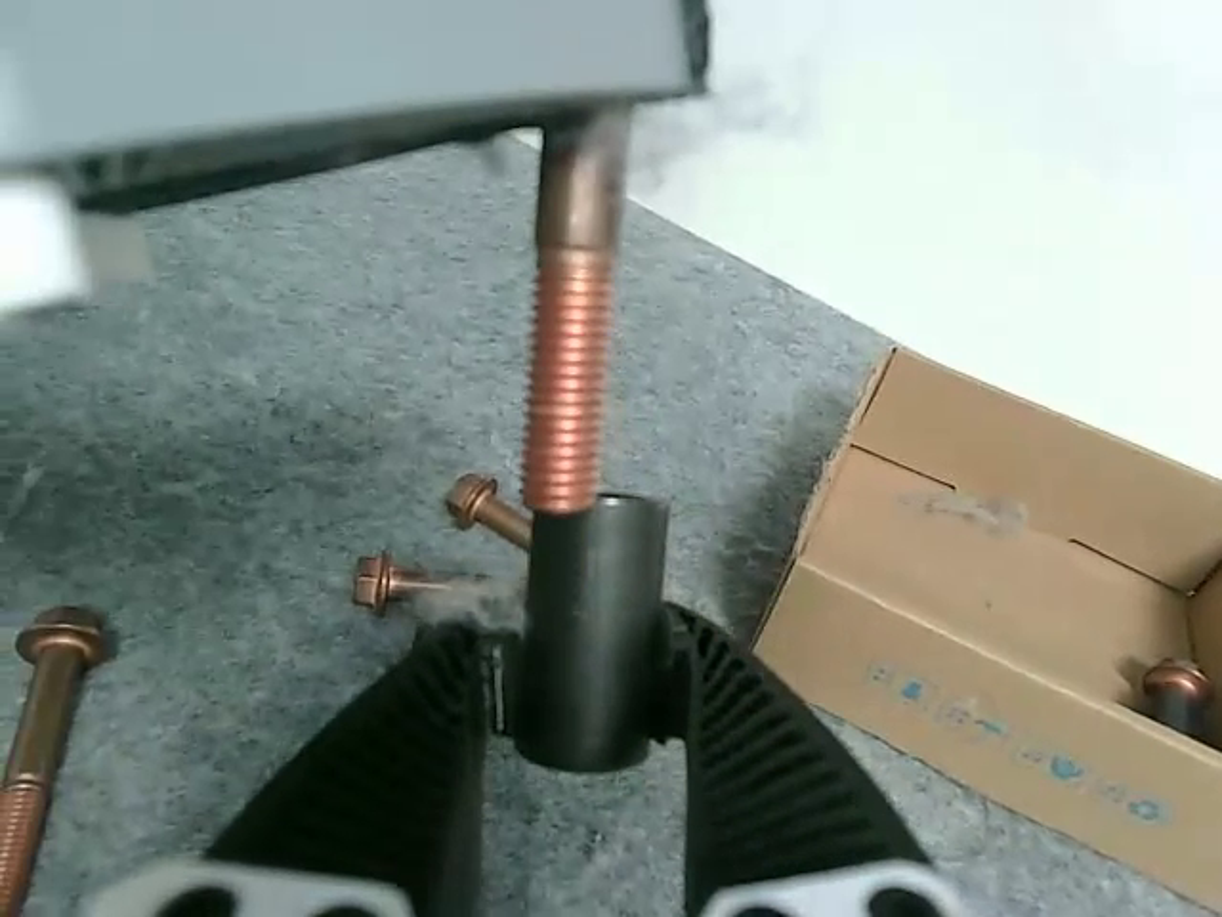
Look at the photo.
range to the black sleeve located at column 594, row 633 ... 0.11 m
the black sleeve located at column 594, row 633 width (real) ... 0.02 m
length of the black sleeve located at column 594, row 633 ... 0.03 m
